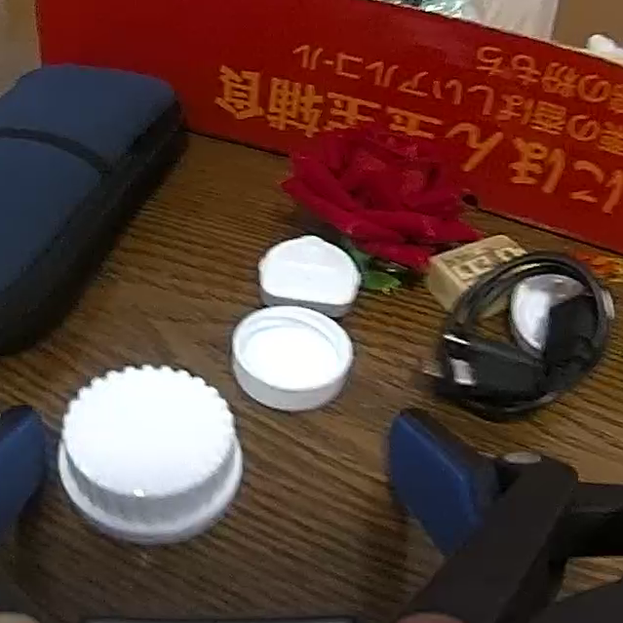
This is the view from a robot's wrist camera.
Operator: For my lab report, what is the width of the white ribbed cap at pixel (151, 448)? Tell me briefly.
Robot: The real-world width of the white ribbed cap at pixel (151, 448) is close to 0.039 m.
